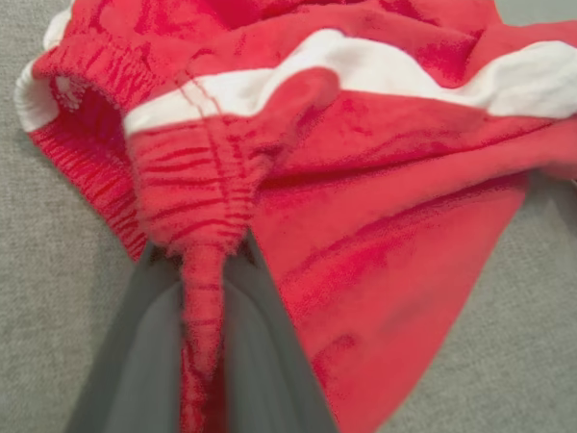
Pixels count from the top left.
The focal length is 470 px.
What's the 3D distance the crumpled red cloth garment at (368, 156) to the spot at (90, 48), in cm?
8.2

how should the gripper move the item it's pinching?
keep a firm pinch and lift slowly

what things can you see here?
a garment, a gripper, a grey surface

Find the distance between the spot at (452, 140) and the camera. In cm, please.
15.8

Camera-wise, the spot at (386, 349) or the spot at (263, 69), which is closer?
spot at (263, 69)

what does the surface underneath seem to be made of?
grey woven fabric

